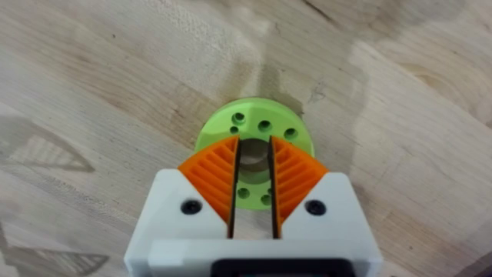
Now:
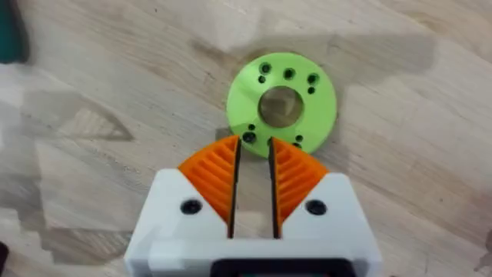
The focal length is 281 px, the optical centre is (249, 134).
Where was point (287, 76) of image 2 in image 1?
[262, 126]
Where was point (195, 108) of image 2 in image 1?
[162, 145]
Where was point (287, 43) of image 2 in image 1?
[266, 86]
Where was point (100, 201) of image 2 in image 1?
[62, 227]
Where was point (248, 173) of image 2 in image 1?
hidden
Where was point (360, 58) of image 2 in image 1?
[346, 109]
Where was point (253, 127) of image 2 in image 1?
hidden
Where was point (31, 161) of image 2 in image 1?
out of view
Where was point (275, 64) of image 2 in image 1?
[250, 115]
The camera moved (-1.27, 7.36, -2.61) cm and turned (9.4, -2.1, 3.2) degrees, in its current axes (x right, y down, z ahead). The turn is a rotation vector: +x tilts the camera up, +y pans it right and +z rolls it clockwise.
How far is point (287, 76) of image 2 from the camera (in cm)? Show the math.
In image 1: (262, 126)
Lens distortion: small
With the camera's turn undone = (262, 126) rotated by (-9.4, 2.1, -3.2) degrees = (273, 171)
Disparity in y = 171 - 76 = 95 px
Pixels from centre = 171 - 134 = 37 px
Depth = (focal length * move down - pixels from centre * move ahead) / disparity = (281 * 7.36 - 37 * (-2.61)) / 95 = (2068.16 - (-96.57)) / 95 = 2164.73 / 95 = 22.8 cm
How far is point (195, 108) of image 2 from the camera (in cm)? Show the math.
In image 1: (162, 145)
Lens distortion: small
With the camera's turn undone = (162, 145) rotated by (-9.4, 2.1, -3.2) degrees = (173, 196)
Disparity in y = 196 - 108 = 88 px
Pixels from centre = 196 - 134 = 62 px
Depth = (focal length * move down - pixels from centre * move ahead) / disparity = (281 * 7.36 - 62 * (-2.61)) / 88 = (2068.16 - (-161.82)) / 88 = 2229.98 / 88 = 25.3 cm
